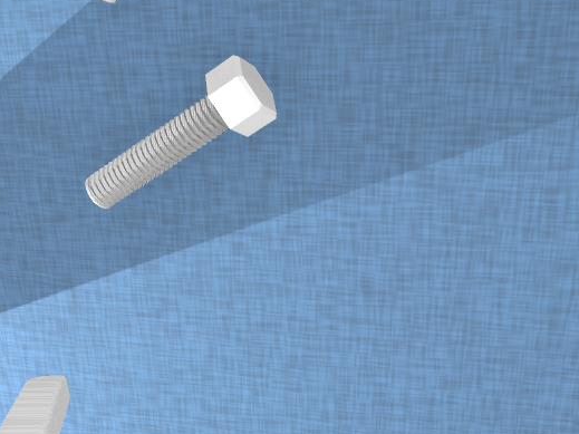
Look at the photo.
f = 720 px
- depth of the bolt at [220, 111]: 13.1 inches
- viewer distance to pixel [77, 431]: 17.9 inches
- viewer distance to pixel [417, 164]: 14.2 inches
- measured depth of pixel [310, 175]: 14.6 inches
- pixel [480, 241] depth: 14.5 inches
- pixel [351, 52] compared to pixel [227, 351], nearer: pixel [351, 52]
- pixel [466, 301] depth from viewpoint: 15.0 inches
